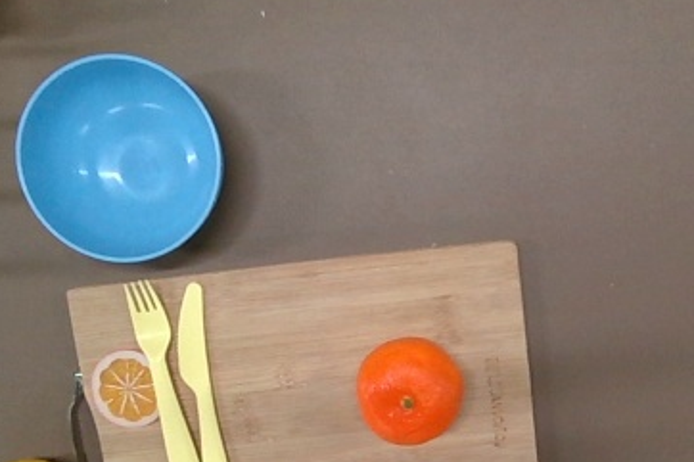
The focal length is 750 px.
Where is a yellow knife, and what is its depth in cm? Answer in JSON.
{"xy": [190, 336], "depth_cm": 53.9}
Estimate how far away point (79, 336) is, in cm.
53.9
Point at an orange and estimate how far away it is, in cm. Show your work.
Position in the image: (407, 384)
Opposite edges: (357, 391), (462, 391)
Size in the image = 462 - 357 = 105 px
Real size ≈ 7.1 cm
Depth = focal length * real size / size in the image = 750 * 7.1 / 105 = 50.7 cm
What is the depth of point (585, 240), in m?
0.55
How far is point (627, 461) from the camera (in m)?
0.57
